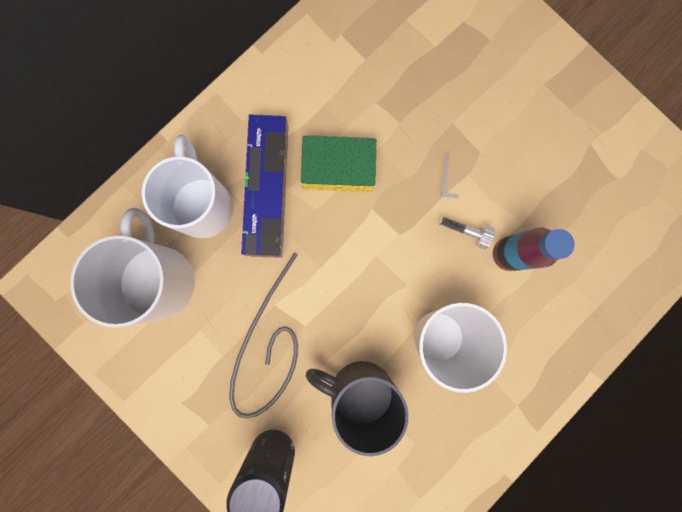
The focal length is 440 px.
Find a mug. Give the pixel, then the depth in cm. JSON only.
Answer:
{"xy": [131, 278], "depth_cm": 53.4}

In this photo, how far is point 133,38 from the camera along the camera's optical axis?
2.317 ft

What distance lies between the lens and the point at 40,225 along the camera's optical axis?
1.363 m

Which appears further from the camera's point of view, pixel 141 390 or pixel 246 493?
pixel 141 390

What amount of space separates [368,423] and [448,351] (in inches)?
5.16

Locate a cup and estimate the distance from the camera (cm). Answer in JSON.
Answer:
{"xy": [461, 346], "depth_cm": 53.6}

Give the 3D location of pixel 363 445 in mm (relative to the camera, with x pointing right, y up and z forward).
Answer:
(23, -196, 452)

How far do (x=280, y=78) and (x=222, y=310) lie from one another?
304 millimetres

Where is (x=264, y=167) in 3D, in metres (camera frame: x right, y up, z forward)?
(-0.090, 0.105, 0.519)

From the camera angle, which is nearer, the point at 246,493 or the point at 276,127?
the point at 246,493

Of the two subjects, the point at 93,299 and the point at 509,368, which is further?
the point at 509,368

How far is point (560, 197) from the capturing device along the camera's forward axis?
56.3 centimetres

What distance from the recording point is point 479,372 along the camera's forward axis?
467 millimetres

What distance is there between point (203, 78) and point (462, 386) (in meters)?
0.825

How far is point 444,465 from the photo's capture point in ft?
1.746

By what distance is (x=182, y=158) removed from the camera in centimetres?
46.1

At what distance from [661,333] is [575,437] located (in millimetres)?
264

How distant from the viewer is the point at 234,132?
55.7cm

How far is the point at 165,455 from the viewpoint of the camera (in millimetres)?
523

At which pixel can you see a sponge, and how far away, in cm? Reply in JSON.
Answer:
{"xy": [338, 163], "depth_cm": 52.0}
